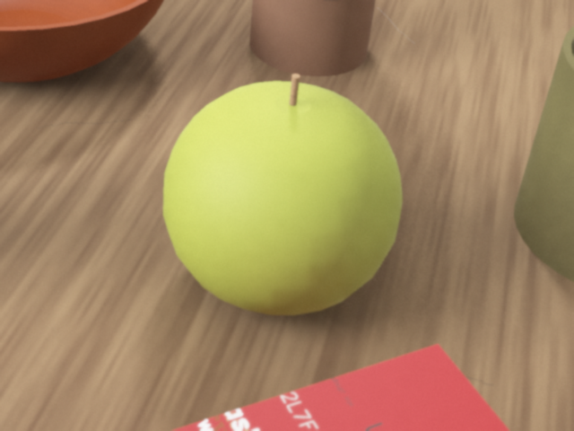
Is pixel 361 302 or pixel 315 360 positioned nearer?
pixel 315 360

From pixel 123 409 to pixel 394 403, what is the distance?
101mm

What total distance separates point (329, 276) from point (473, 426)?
83mm

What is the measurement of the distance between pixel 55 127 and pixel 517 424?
0.746 ft

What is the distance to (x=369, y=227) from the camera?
0.987ft

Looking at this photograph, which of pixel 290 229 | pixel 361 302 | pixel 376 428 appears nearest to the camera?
pixel 376 428

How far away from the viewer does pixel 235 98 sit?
31.3cm

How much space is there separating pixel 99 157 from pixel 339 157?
0.462 feet

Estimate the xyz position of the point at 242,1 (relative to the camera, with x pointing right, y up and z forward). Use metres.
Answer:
(-0.024, 0.116, 0.526)

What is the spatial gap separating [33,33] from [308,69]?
0.137 metres

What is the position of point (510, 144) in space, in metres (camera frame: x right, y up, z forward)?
(0.101, 0.032, 0.438)

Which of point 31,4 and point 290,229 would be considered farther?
point 31,4

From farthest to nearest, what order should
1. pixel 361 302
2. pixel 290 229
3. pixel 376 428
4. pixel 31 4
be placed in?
pixel 31 4
pixel 361 302
pixel 290 229
pixel 376 428

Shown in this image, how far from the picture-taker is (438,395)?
0.780ft

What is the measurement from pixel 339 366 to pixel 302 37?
0.191 m

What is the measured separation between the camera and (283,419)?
8.95 inches

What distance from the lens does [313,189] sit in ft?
0.954

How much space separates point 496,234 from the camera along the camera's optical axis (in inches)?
15.14

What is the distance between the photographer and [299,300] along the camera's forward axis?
307 millimetres

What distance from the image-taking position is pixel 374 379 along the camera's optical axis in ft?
0.788

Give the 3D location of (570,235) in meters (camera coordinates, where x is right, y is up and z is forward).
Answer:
(0.105, -0.007, 0.358)

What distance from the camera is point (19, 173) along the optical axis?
38.7cm

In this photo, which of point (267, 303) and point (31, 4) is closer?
point (267, 303)
